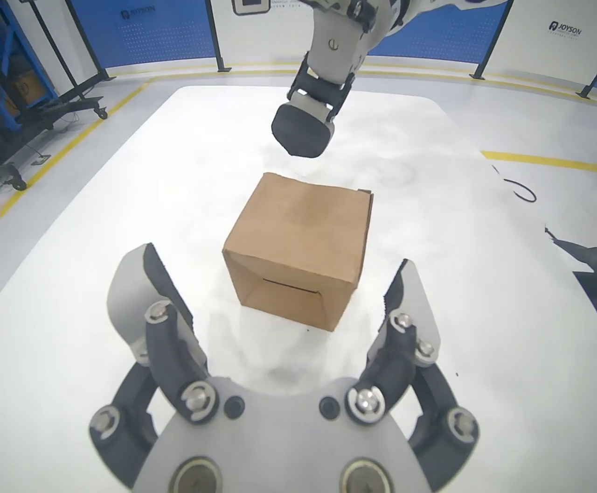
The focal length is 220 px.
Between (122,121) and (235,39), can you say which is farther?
(235,39)

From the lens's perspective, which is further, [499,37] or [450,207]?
[499,37]

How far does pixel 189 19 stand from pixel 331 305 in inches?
130.91

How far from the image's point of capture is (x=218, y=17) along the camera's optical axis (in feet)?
6.98

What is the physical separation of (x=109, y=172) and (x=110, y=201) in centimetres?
7.1

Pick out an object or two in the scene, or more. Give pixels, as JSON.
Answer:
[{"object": "carton", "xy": [299, 255]}]

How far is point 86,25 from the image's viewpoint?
2151 mm

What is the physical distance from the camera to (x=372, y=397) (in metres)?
0.06

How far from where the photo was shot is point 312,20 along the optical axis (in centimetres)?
209.8

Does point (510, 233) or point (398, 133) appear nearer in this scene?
point (510, 233)

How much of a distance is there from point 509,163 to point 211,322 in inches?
78.92

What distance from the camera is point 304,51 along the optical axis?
232.4cm

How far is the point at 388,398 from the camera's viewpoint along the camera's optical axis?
0.06m

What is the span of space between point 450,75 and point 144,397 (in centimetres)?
360.1

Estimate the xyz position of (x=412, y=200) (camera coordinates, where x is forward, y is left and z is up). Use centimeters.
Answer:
(27.7, -16.0, 6.3)

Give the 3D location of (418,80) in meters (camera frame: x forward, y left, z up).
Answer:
(2.222, -1.397, 1.780)

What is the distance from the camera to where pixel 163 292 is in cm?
8.0

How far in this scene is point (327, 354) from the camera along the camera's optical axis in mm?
168
